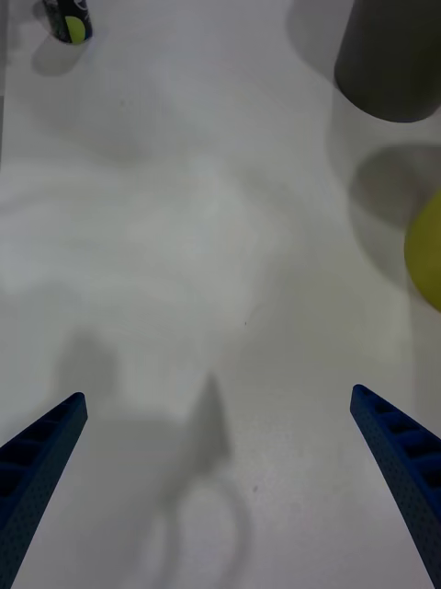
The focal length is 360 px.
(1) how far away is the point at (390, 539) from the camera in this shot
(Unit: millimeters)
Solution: Roughly 296 mm from the viewpoint.
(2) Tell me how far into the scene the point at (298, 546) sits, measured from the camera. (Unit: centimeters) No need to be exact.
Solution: Approximately 28 cm.
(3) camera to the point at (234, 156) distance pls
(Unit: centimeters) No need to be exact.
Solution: The camera is 42 cm from the point at (234, 156).
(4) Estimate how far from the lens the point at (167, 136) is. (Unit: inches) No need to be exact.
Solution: About 17 in from the camera.
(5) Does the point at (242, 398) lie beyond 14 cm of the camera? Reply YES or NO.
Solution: YES
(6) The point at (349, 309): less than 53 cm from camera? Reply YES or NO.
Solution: YES
